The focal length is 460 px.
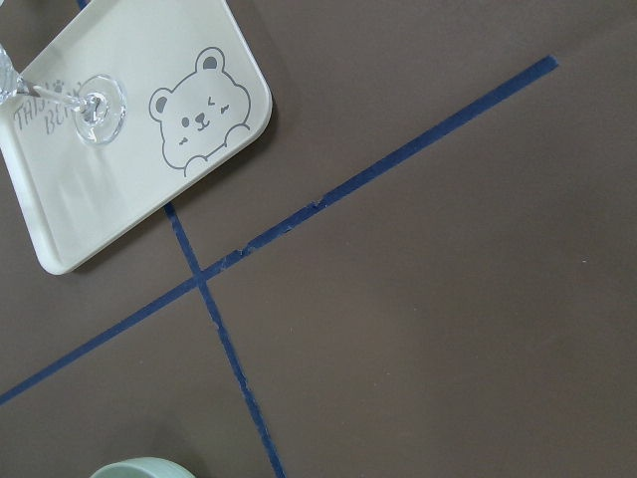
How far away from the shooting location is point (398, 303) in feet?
1.12

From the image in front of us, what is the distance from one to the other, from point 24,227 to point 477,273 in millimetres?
478

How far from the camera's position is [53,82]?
0.49m

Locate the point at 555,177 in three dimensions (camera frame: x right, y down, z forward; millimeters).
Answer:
(154, -39, 300)

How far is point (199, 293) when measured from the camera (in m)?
0.41

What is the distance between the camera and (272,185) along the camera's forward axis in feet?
1.26

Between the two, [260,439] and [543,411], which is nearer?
[543,411]

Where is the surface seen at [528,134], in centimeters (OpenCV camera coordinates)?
(13.9, -6.8, 30.7)

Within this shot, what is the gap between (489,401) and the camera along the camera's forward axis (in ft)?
1.03

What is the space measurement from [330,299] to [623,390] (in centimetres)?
20.1

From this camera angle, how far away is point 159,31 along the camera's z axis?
0.43 meters

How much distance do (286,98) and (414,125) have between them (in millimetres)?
111

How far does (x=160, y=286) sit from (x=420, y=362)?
0.25m

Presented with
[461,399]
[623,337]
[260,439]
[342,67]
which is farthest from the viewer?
[260,439]

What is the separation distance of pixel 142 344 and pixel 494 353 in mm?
314

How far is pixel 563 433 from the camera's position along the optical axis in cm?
29.6

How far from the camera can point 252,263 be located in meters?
0.39

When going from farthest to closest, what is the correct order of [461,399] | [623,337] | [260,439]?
[260,439] → [461,399] → [623,337]

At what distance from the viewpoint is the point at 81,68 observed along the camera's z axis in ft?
1.56

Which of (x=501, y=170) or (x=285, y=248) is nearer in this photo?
(x=501, y=170)

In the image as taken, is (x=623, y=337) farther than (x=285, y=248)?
No

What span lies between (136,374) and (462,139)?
1.183 ft

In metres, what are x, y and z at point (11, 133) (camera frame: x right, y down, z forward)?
(-0.345, -0.116, 0.513)
